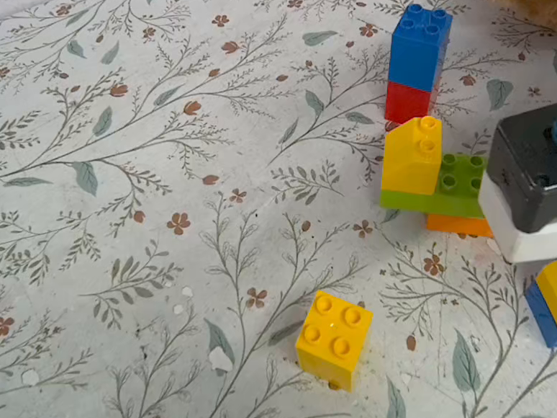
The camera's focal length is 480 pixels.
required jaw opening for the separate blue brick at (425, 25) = 3.4 centimeters
